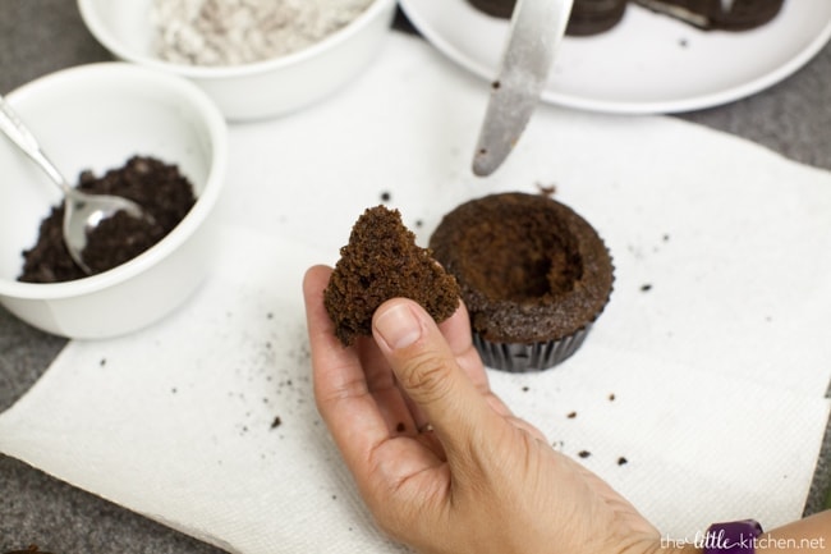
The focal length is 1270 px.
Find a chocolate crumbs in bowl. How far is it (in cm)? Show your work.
Position in the image: (115, 228)
Edge pixels: (19, 280), (184, 177)
Apparent size = √((184 − 19)² + (280 − 177)²) = 195 px
Actual size ≈ 8.0 cm
Distance from the camera = focal length × actual size ÷ apparent size = 1270 × 8.0 ÷ 195 = 52.1 cm
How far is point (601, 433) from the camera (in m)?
0.484
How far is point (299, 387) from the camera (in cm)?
50.1
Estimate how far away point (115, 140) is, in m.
0.549
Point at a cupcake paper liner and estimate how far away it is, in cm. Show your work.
Position in the image: (528, 352)
Edge pixels: (482, 357), (579, 347)
Apparent size = √((579 − 482)² + (357 − 347)²) = 98 px
Actual size ≈ 3.8 cm
Distance from the camera = focal length × actual size ÷ apparent size = 1270 × 3.8 ÷ 98 = 49.2 cm
